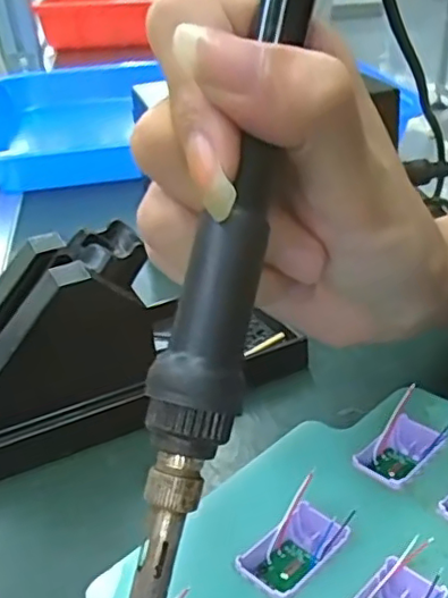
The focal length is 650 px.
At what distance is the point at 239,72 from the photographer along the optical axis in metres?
0.144

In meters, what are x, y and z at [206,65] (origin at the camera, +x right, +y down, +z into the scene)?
(-0.003, -0.047, 0.144)

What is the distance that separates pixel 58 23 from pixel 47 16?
0.017m

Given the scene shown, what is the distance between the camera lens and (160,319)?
13.39 inches

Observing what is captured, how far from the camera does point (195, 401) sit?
142mm

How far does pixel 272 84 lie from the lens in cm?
14.4

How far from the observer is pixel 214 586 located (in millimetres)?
171

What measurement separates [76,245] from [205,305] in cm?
14.0

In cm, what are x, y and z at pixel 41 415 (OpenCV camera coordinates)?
(-7.3, 4.8, 26.5)

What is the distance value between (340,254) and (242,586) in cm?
9.4

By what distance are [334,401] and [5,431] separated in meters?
0.138

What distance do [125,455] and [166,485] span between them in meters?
0.125

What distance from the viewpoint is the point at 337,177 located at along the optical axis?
16.0 centimetres

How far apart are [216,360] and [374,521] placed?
81mm

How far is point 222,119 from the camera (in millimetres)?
147

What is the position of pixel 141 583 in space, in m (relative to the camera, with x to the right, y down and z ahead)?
(-0.019, 0.065, 0.144)

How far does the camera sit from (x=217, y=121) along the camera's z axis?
14.8cm

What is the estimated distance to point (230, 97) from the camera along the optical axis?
0.475 feet
